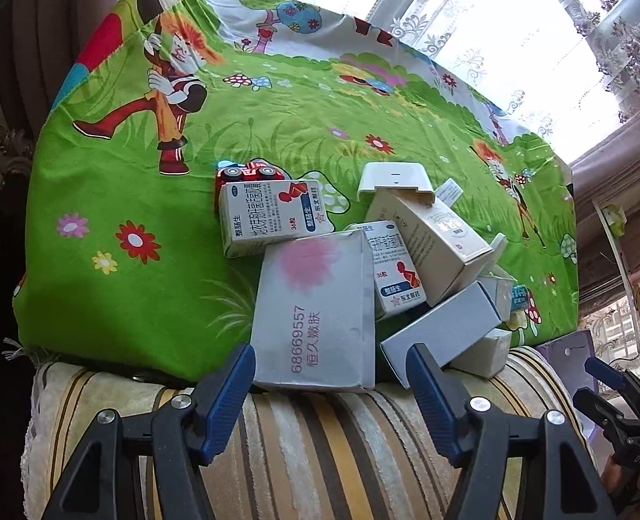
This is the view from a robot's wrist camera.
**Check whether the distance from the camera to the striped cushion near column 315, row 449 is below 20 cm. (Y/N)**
Y

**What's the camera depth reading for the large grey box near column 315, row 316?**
14.4 cm

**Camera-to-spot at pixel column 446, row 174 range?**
36.2 cm

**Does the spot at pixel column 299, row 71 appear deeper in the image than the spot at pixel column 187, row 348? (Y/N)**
Y

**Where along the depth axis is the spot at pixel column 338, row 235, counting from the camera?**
16.5 cm

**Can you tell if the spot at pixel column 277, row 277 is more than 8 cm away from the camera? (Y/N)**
Y

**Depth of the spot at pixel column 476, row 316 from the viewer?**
16.7 cm

